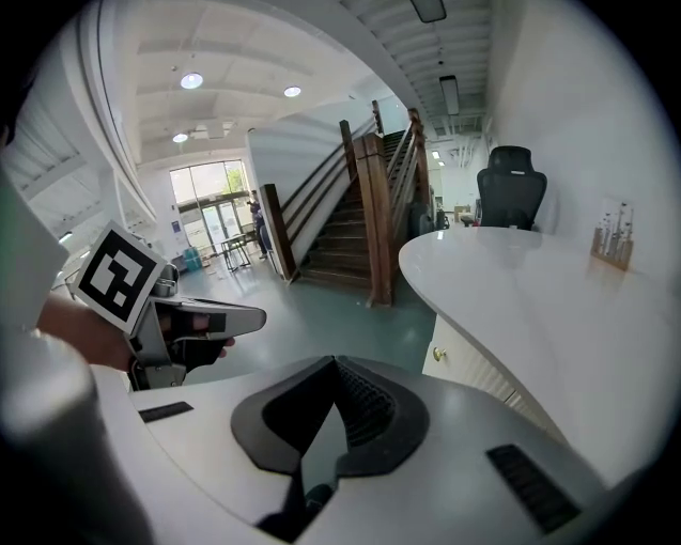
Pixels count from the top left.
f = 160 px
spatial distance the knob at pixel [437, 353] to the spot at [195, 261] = 21.4 ft
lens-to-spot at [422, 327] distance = 3.4 ft
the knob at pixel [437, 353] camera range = 0.8 ft
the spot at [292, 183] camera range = 6.8 ft
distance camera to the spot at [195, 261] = 14.3 ft
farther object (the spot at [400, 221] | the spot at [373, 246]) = the spot at [400, 221]
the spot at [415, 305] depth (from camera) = 4.2 ft
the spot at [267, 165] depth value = 5.7 ft
